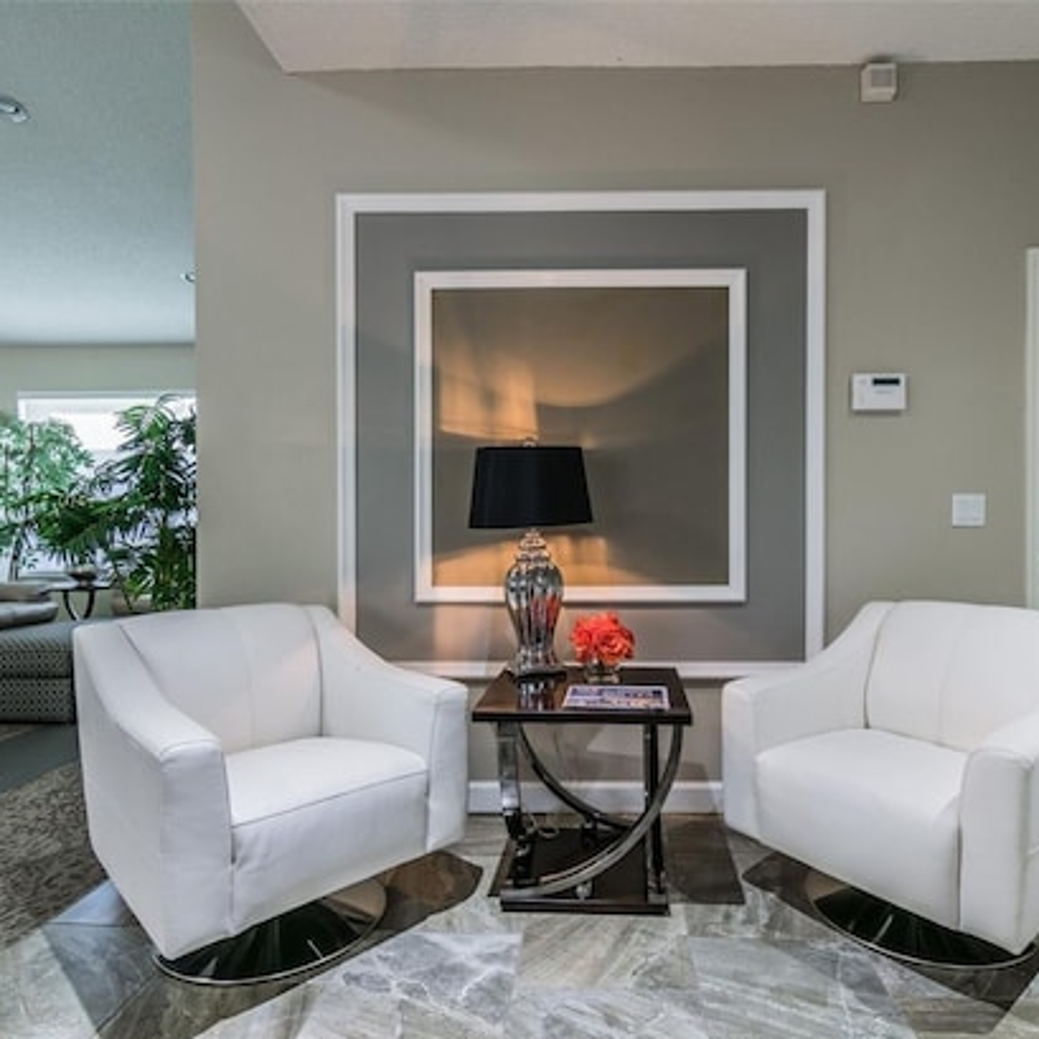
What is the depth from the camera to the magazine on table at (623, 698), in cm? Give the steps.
Edge pixels: (564, 696), (669, 698)
True size across the view ~ 29.8 cm
Apparent size = sqrt((669 - 564)**2 + (698 - 696)**2) = 105 px
Focal length ~ 730 px
Distance from the camera = focal length * true size / apparent size = 730 * 29.8 / 105 = 207.2 cm
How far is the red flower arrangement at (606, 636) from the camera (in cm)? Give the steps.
Edge pixels: (569, 638), (635, 638)
True size across the view ~ 20.6 cm
Apparent size = 635 - 569 = 66 px
Distance from the camera = focal length * true size / apparent size = 730 * 20.6 / 66 = 227.8 cm
